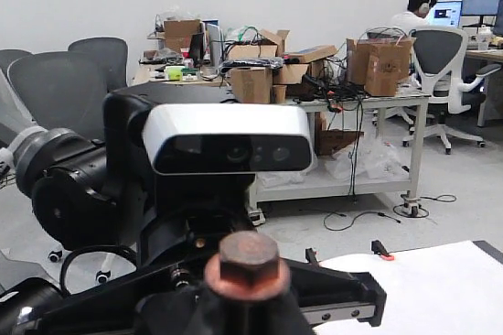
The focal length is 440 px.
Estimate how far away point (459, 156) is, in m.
3.645
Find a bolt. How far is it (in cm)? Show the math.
Pixel: (250, 253)
Opposite edges: (220, 258), (279, 258)
Apparent span = 279 - 220 = 59 px
Actual span: about 1.3 cm
Distance from the camera = focal length * actual span / apparent span = 440 * 1.3 / 59 = 9.7 cm
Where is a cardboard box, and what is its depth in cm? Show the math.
Pixel: (251, 81)
Opposite edges: (232, 85), (272, 85)
Apparent span = 272 - 232 = 40 px
Actual span: about 21.3 cm
Distance from the camera = focal length * actual span / apparent span = 440 * 21.3 / 40 = 234.3 cm
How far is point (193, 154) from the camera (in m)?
0.183
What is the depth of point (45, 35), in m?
3.886
